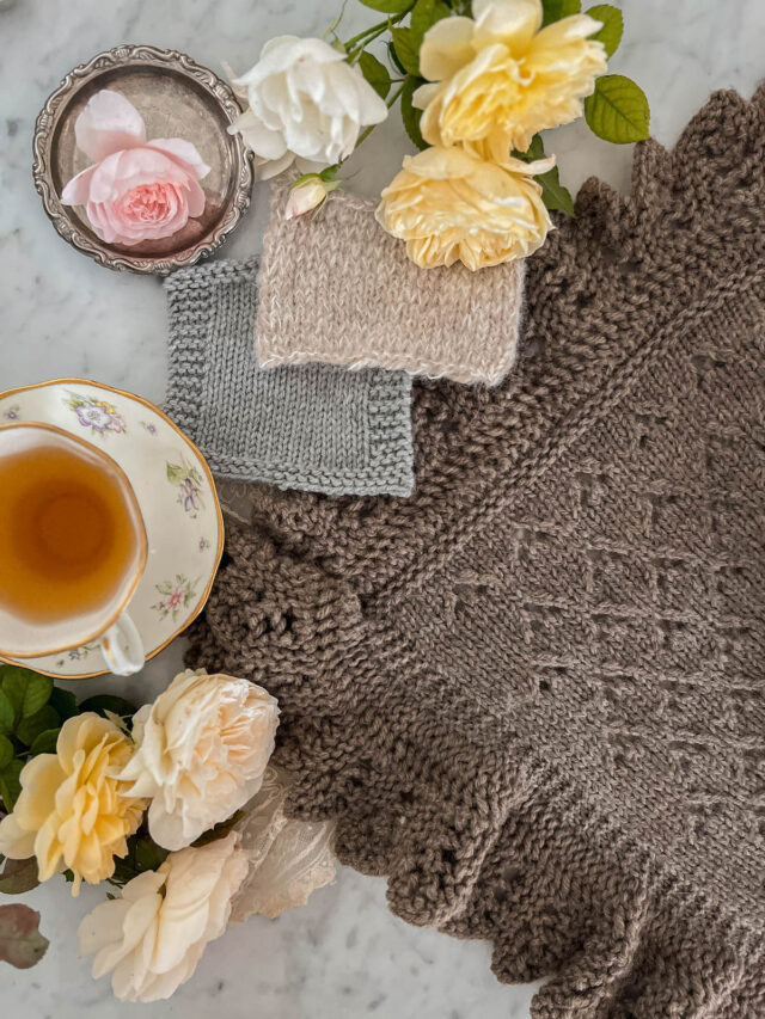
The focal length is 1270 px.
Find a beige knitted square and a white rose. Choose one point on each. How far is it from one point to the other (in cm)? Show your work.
Beige knitted square: at (379, 300), depth ≈ 59.9 cm
White rose: at (199, 754), depth ≈ 56.9 cm
Gap across the image ≈ 22.4 cm
Depth gap = 59.9 - 56.9 = 3.0 cm
Total distance = √(gap across the image² + depth gap²) = √(22.4² + 3.0²) = 22.6 cm
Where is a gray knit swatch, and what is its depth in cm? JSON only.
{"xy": [277, 400], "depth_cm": 62.0}
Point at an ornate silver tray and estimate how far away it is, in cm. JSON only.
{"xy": [164, 115], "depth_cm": 61.6}
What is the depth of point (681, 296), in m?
0.620
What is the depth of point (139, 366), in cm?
64.1
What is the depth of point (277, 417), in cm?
61.9
